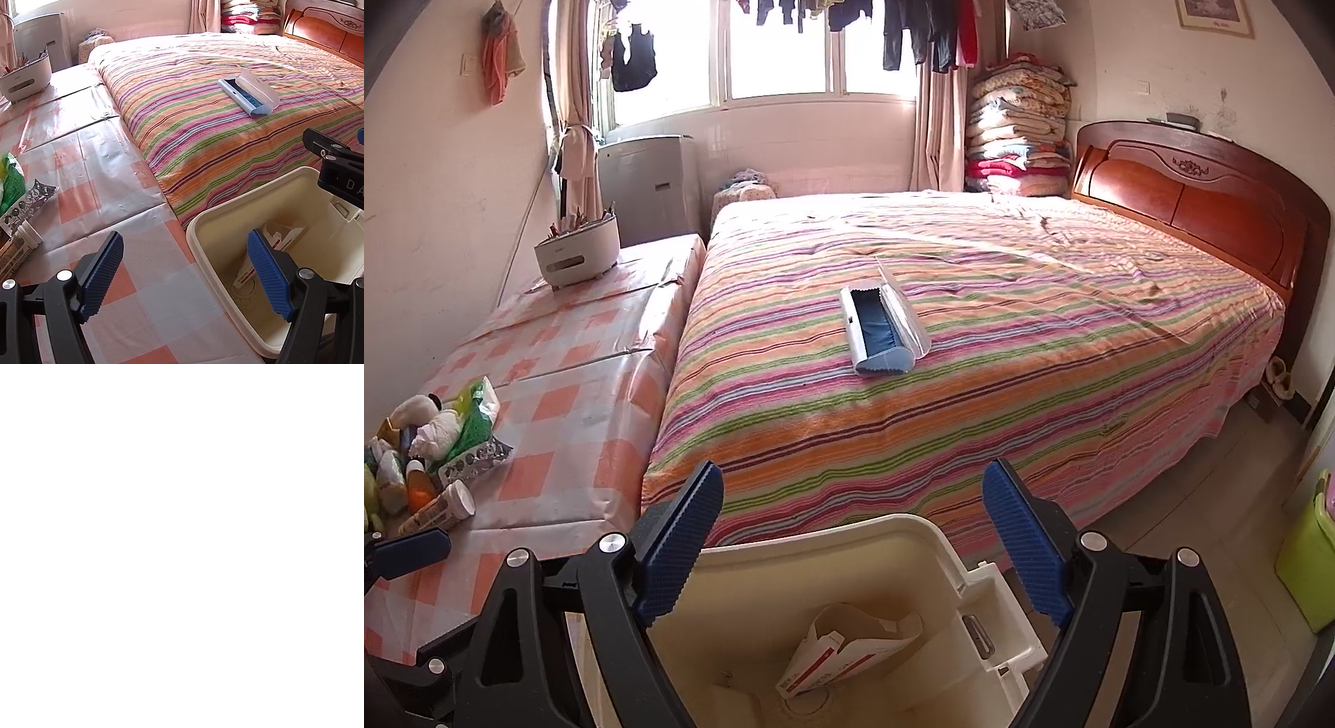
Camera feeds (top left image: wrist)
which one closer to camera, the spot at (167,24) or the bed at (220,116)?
The bed at (220,116).

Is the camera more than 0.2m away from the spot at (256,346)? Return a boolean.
False

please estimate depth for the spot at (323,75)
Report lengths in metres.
~0.664m.

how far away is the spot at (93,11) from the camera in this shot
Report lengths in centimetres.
~166.4cm.

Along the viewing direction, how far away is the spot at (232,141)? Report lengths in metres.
~0.321m.

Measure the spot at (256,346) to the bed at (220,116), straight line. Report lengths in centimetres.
~34.8cm.

